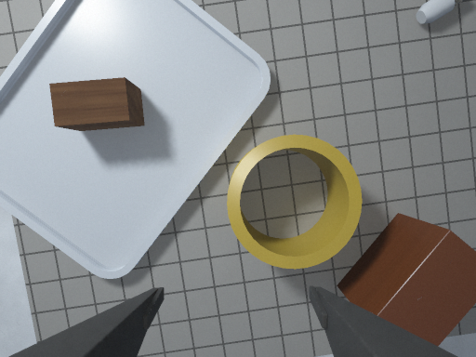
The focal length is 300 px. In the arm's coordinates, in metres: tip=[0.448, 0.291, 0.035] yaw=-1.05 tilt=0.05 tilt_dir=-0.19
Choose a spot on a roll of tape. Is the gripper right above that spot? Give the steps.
Roll of tape: pixel (326, 227)
Going straight down, the gripper lands at: (235, 239)
Offset right in the image ≈ 0.071 m
Offset up in the image ≈ 0.015 m
Image right, in the arm's axes = (cos(yaw), sin(yaw)) = (cos(-1.05), sin(-1.05)) = (0.498, -0.867)
Image up, in the arm's axes = (-sin(yaw), cos(yaw)) = (0.867, 0.498)
Move = offset right × image right + offset up × image up = 0.071 × (0.498, -0.867) + 0.015 × (0.867, 0.498) = (0.048, -0.054) m
Goal = tip + move = (0.448, 0.291) + (0.048, -0.054) = (0.496, 0.237) m
Length of the move = √(0.048² + (-0.054)²) = 0.072 m
Lined up (within 0.02 m)? 0.072 ≥ 0.02, so no
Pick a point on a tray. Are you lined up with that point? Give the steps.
Tray: pixel (122, 168)
Going straight down, the gripper lands at: (235, 239)
Offset right in the image ≈ -0.093 m
Offset up in the image ≈ 0.063 m
Image right, in the arm's axes = (cos(yaw), sin(yaw)) = (cos(-1.05), sin(-1.05)) = (0.498, -0.867)
Image up, in the arm's axes = (-sin(yaw), cos(yaw)) = (0.867, 0.498)
Move = offset right × image right + offset up × image up = -0.093 × (0.498, -0.867) + 0.063 × (0.867, 0.498) = (0.008, 0.112) m
Goal = tip + move = (0.448, 0.291) + (0.008, 0.112) = (0.456, 0.403) m
Length of the move = √(0.008² + 0.112²) = 0.112 m
Lined up (within 0.02 m)? 0.112 ≥ 0.02, so no
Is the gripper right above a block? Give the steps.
Block: pixel (415, 278)
Going straight down, the gripper lands at: (235, 239)
Offset right in the image ≈ 0.117 m
Offset up in the image ≈ -0.012 m
Image right, in the arm's axes = (cos(yaw), sin(yaw)) = (cos(-1.05), sin(-1.05)) = (0.498, -0.867)
Image up, in the arm's axes = (-sin(yaw), cos(yaw)) = (0.867, 0.498)
Move = offset right × image right + offset up × image up = 0.117 × (0.498, -0.867) + (-0.012) × (0.867, 0.498) = (0.048, -0.107) m
Goal = tip + move = (0.448, 0.291) + (0.048, -0.107) = (0.496, 0.184) m
Length of the move = √(0.048² + (-0.107)²) = 0.117 m
Lined up (within 0.02 m)? 0.117 ≥ 0.02, so no
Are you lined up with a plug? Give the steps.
Plug: pixel (435, 9)
Going straight down, the gripper lands at: (235, 239)
Offset right in the image ≈ 0.158 m
Offset up in the image ≈ 0.181 m
Image right, in the arm's axes = (cos(yaw), sin(yaw)) = (cos(-1.05), sin(-1.05)) = (0.498, -0.867)
Image up, in the arm's axes = (-sin(yaw), cos(yaw)) = (0.867, 0.498)
Move = offset right × image right + offset up × image up = 0.158 × (0.498, -0.867) + 0.181 × (0.867, 0.498) = (0.236, -0.047) m
Goal = tip + move = (0.448, 0.291) + (0.236, -0.047) = (0.684, 0.244) m
Length of the move = √(0.236² + (-0.047)²) = 0.241 m
Lined up (within 0.02 m)? 0.241 ≥ 0.02, so no
